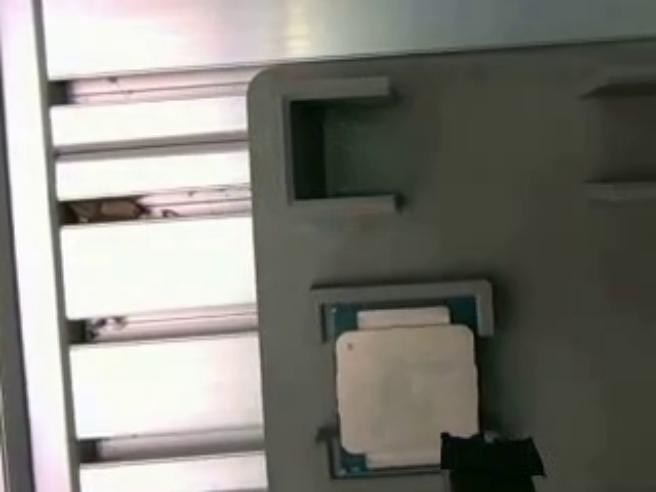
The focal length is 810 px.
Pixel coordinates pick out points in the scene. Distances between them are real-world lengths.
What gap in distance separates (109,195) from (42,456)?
89 millimetres

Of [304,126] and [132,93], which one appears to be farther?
[132,93]

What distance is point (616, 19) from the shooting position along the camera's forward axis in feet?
0.833

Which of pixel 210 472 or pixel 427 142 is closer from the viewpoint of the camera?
pixel 427 142

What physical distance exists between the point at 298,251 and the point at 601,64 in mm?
116

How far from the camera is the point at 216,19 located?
26.9 cm

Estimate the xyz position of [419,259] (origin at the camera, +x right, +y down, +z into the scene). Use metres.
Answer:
(0.030, 0.004, 0.264)

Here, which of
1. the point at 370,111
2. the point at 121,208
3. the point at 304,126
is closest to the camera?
the point at 304,126

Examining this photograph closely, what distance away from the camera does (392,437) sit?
0.842 feet

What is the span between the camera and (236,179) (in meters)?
0.275

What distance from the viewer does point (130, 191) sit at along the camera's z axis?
0.280 meters

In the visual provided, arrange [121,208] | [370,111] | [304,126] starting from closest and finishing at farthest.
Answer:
[304,126], [370,111], [121,208]

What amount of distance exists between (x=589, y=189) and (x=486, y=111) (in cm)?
4.1

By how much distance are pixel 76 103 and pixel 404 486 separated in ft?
0.546

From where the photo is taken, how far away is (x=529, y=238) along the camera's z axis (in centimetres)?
25.9

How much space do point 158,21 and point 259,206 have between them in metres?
0.070

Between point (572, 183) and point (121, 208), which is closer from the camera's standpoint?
point (572, 183)

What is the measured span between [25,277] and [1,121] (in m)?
0.053

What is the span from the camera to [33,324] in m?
0.287

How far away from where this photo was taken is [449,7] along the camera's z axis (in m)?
0.260

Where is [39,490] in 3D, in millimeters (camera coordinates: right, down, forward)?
(-94, 80, 293)

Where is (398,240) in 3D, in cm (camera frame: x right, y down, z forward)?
(2.3, -0.2, 26.4)

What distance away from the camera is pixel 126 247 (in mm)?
281
